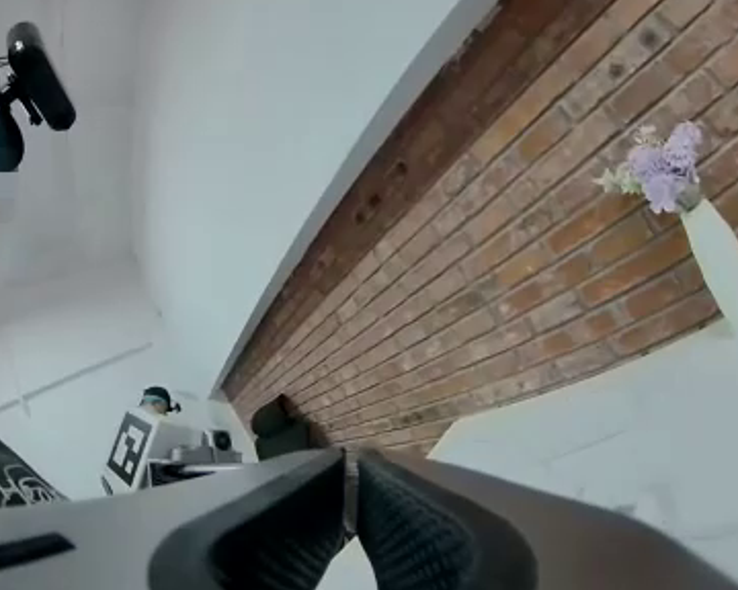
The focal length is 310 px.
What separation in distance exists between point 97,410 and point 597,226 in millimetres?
3083

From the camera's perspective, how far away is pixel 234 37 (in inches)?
28.36

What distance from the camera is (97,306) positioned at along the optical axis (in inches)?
87.32

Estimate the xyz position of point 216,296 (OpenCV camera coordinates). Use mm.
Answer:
(-736, 5, 1384)

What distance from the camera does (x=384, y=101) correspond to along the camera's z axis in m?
0.539

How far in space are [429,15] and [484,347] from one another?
704 millimetres

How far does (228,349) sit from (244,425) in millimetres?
1235

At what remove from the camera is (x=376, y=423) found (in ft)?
3.699

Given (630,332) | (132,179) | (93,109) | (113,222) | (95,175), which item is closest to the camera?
(630,332)

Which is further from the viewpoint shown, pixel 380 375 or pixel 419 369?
pixel 380 375

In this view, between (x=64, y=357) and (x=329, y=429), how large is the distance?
2385 mm

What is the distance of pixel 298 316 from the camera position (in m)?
1.238

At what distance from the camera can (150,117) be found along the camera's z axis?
1.329 metres

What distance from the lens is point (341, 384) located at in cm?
119.7

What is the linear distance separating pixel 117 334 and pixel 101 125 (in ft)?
5.711

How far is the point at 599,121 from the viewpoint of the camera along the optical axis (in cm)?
43.6

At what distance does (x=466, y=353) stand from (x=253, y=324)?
98.1 centimetres

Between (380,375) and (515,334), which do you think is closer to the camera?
(515,334)

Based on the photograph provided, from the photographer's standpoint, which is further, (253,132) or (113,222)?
(113,222)

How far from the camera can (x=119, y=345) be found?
7.205 feet

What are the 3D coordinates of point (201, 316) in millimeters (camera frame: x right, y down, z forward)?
(-977, 127, 1655)

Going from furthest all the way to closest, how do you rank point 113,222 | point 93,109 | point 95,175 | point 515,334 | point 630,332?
point 113,222 > point 95,175 > point 93,109 > point 515,334 > point 630,332

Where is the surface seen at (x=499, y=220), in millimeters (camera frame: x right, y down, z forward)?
(275, -157, 621)
